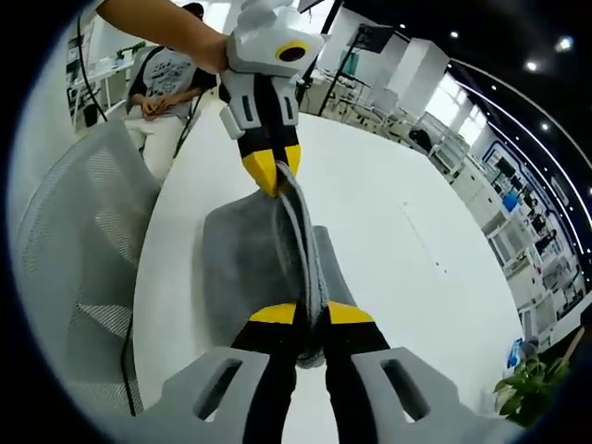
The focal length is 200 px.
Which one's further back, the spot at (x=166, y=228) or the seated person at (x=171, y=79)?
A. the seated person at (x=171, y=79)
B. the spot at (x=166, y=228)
A
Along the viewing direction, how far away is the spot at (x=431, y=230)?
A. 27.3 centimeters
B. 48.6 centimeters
B
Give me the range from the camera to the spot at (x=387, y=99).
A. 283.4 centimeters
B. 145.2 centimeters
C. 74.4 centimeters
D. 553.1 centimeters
A
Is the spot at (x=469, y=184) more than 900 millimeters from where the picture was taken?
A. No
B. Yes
B
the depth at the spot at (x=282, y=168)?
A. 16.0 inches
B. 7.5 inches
B
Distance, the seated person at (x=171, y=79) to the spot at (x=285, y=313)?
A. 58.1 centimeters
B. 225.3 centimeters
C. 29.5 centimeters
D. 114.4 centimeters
D
